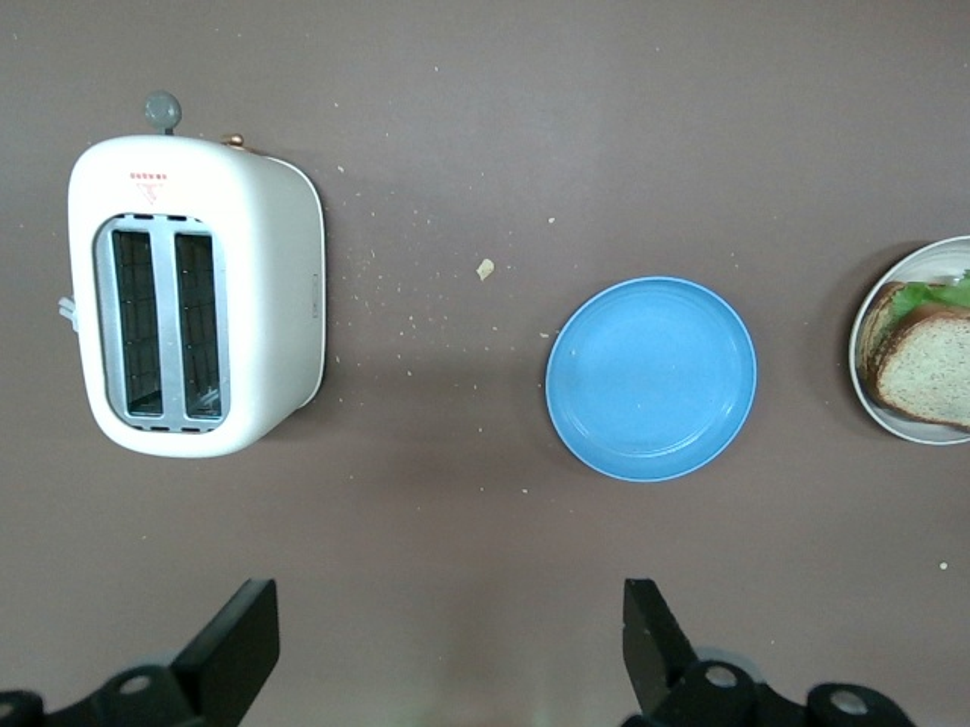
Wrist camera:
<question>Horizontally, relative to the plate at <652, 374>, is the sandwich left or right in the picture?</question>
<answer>right</answer>
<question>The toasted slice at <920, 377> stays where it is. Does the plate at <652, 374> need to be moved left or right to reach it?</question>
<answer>right</answer>
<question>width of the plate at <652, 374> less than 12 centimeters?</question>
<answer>no</answer>
